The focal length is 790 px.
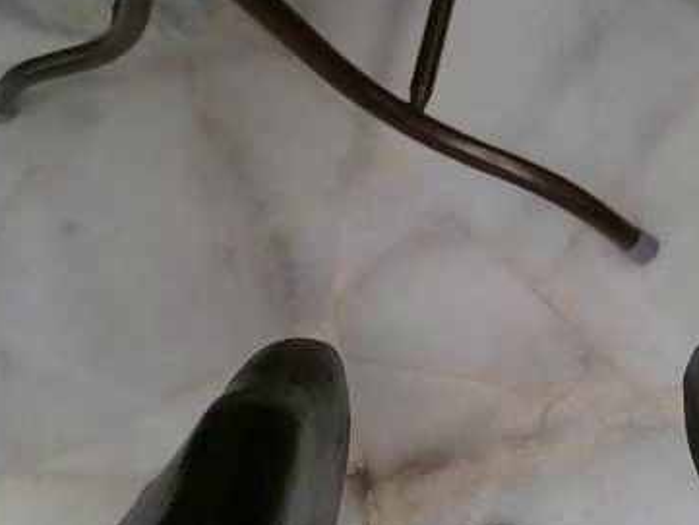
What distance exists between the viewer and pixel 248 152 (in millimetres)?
768

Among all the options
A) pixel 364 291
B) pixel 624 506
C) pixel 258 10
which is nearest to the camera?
pixel 258 10

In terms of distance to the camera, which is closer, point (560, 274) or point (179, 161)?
point (560, 274)

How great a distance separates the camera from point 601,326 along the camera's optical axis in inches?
25.69

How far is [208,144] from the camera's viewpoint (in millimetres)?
781

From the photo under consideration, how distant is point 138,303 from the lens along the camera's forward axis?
74.6 cm

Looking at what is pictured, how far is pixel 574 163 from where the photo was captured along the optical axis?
0.697 m

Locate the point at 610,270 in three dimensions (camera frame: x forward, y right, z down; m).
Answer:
(0.664, 0.227, 0.007)

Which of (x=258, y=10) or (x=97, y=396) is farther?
(x=97, y=396)

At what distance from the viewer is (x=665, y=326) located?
0.643 meters

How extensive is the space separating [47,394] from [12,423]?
0.041m

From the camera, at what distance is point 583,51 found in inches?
28.59

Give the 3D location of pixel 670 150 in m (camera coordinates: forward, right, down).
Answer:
(0.685, 0.287, -0.100)

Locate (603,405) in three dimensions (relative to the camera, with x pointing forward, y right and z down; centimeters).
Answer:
(63.4, 21.2, 12.0)

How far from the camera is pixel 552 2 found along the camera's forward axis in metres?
0.747

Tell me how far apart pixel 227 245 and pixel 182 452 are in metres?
0.682

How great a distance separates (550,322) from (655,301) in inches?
3.56

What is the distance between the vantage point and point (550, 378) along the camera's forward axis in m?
0.648

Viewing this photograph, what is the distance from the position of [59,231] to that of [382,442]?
1.254 feet

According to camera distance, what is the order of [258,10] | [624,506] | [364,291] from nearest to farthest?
[258,10]
[624,506]
[364,291]

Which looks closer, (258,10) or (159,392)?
(258,10)

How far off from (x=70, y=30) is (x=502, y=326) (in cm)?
55.8

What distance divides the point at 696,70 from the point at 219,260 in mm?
471
